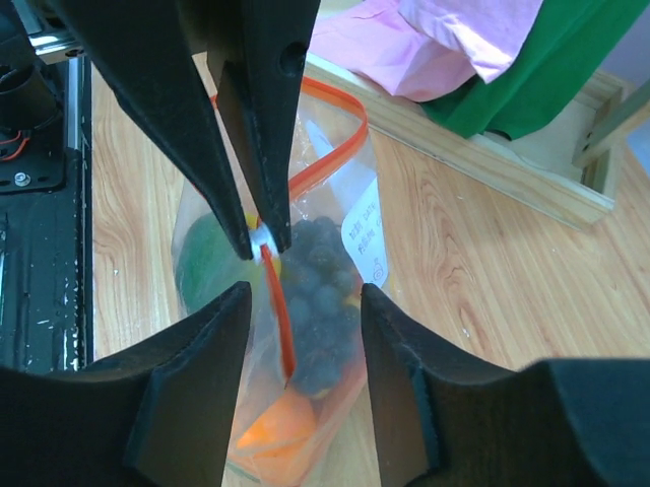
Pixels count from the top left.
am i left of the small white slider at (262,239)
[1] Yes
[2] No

[2] No

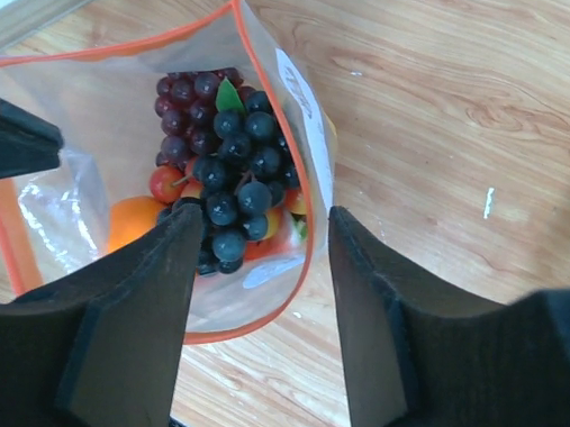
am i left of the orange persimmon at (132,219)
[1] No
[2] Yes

[1] No

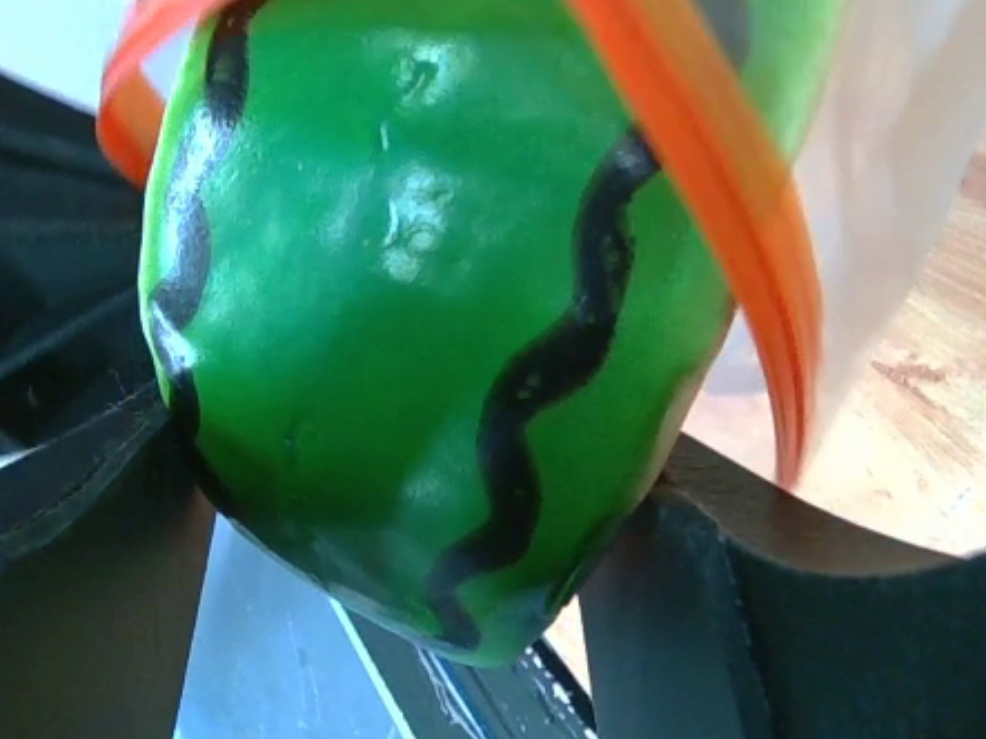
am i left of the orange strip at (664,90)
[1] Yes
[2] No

[1] Yes

